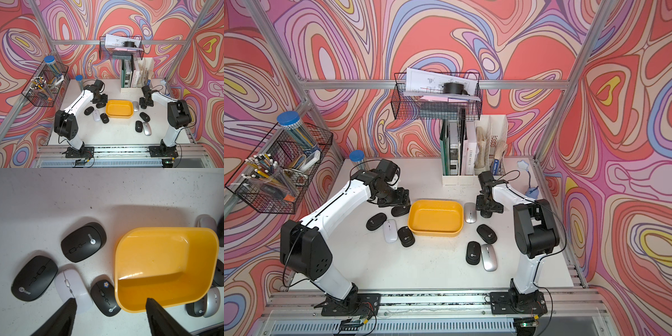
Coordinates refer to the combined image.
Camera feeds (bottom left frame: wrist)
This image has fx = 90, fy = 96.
Prompt: What distance is the white mouse located at (x=73, y=288) from the camera at? Answer in m. Leave out the unit.
Response: 0.204

Prompt: Report the depth value at the spot at pixel (x=152, y=219). Answer in m. Leave out the unit.
Response: 0.239

Prompt: What is the depth value of the spot at pixel (x=178, y=240)? Answer in m. Leave out the unit.
Response: 0.263

